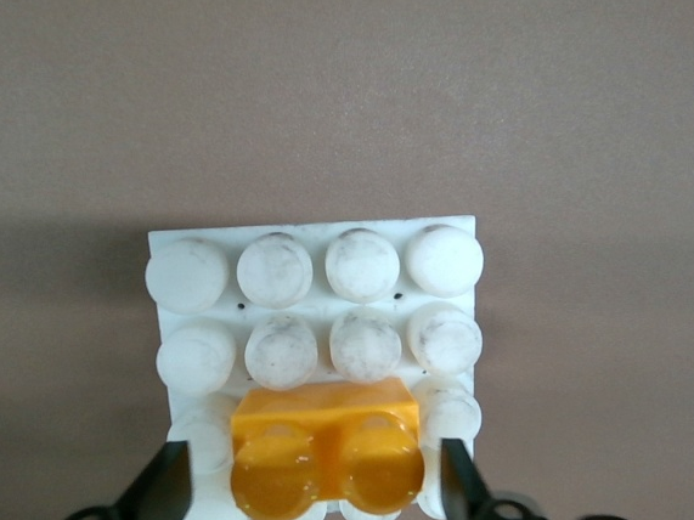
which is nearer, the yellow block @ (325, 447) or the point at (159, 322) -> the yellow block @ (325, 447)
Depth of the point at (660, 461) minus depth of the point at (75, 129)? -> 4.7 cm
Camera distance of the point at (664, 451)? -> 22.2 cm
